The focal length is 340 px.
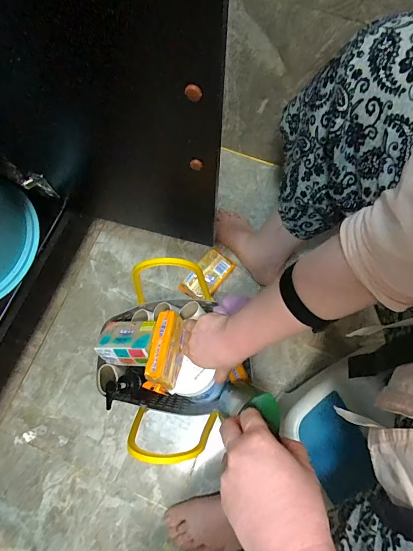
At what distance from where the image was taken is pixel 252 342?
1.400 ft

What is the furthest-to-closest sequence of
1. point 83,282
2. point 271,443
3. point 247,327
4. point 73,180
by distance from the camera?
point 83,282, point 73,180, point 247,327, point 271,443

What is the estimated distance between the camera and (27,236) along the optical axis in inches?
23.93

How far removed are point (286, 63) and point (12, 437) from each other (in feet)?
2.91

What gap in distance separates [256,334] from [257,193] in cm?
52.1

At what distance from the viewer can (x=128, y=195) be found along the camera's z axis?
54.7 centimetres

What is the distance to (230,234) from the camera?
2.468ft

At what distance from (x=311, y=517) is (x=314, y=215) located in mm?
437

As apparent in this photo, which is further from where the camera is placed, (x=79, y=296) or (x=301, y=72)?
(x=79, y=296)

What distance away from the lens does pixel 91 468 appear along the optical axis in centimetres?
68.0

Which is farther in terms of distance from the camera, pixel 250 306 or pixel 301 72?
pixel 301 72

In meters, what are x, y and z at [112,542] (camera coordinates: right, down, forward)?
(-0.177, 0.502, 0.644)

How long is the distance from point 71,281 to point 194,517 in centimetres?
54.8

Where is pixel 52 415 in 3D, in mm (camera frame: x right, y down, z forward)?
(-319, 291, 710)

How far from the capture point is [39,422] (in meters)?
0.70

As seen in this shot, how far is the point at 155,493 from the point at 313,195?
63.1 centimetres

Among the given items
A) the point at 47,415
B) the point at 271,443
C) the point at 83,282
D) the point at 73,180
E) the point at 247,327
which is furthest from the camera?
the point at 83,282

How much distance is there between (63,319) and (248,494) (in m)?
0.61

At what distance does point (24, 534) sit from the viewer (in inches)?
25.52

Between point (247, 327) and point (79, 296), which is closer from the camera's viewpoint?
point (247, 327)

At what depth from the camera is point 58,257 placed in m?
0.79

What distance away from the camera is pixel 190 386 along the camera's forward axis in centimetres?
56.0

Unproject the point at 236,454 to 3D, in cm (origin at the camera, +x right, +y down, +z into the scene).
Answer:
(2.5, 14.9, 28.5)
